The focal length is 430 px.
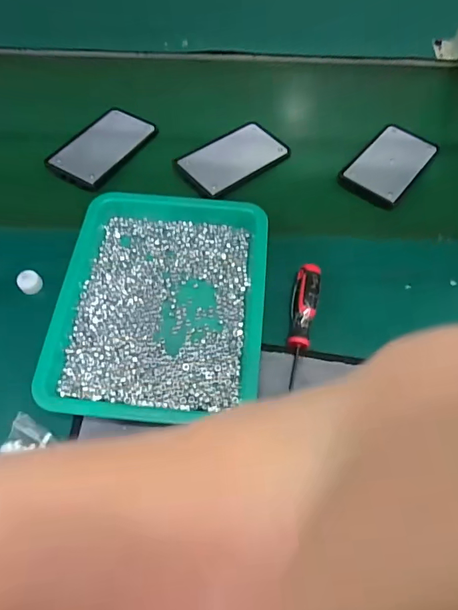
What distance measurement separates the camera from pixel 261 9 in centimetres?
79.1

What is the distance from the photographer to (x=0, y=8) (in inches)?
41.84

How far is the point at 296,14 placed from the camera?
770 millimetres

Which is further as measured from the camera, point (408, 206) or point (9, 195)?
point (9, 195)

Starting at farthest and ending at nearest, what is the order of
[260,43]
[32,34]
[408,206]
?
1. [32,34]
2. [260,43]
3. [408,206]

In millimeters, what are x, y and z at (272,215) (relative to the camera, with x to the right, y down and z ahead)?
(47, -98, 478)

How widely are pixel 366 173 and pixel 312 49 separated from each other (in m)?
0.45

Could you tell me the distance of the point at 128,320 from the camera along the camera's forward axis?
385 mm

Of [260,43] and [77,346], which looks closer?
[77,346]

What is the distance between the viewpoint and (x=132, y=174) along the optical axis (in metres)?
0.48

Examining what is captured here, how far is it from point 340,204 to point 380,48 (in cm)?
44.0

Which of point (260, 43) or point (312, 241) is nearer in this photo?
point (312, 241)

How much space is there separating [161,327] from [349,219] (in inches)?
9.36

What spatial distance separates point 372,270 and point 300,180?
0.13 meters

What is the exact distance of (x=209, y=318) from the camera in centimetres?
39.0

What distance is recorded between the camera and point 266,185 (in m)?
0.48

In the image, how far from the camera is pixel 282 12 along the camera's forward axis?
2.561 feet

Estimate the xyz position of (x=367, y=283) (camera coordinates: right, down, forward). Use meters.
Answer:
(0.144, -0.023, 0.451)

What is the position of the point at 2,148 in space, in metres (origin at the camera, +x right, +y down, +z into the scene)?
(-0.358, -0.247, 0.684)

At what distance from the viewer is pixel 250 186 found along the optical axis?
19.00 inches

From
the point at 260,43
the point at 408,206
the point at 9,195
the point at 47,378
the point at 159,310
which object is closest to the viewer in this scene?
the point at 47,378

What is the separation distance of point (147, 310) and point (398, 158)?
1.091 feet

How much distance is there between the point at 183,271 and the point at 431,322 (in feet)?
0.79
